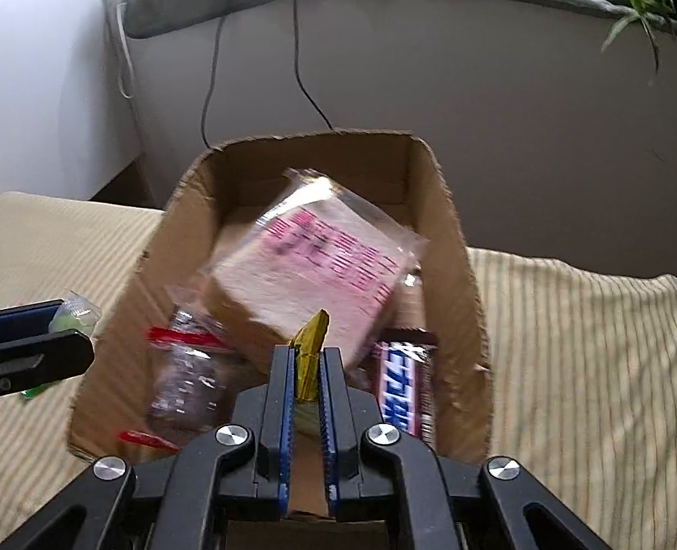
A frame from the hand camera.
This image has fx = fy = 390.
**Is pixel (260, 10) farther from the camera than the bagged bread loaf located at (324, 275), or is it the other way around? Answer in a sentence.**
Between the bagged bread loaf located at (324, 275) and pixel (260, 10), the one that lies farther from the camera is pixel (260, 10).

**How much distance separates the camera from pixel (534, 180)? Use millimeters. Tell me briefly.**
Pixel (534, 180) lies at roughly 524 mm from the camera.

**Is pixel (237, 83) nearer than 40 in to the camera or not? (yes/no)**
Yes.

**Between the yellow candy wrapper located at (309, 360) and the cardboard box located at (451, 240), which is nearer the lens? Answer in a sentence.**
Of the cardboard box located at (451, 240) and the yellow candy wrapper located at (309, 360), the lower depth value goes to the yellow candy wrapper.

